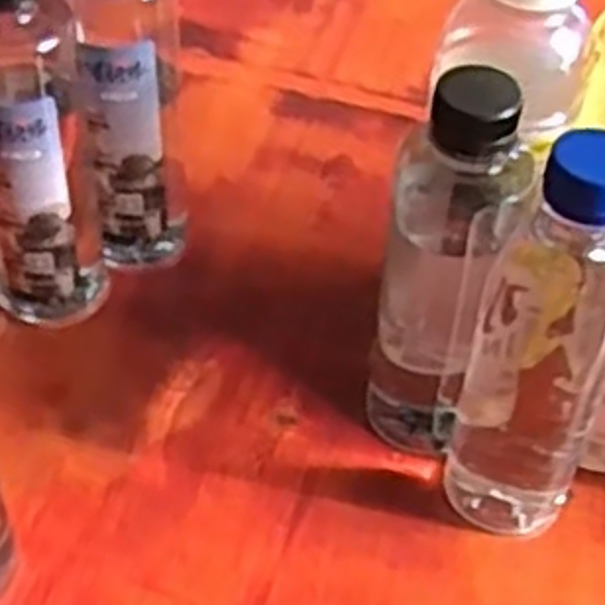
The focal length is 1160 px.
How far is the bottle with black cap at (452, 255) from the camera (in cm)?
47.4
